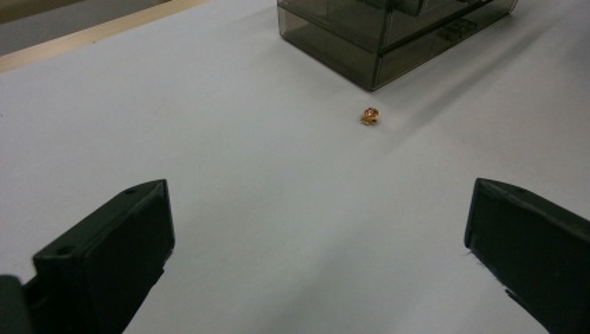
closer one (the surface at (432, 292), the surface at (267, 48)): the surface at (432, 292)
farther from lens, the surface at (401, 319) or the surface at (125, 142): the surface at (125, 142)
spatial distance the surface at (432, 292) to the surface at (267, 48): 268 millimeters
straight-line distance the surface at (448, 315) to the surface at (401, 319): 24 millimeters
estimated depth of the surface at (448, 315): 148 millimeters
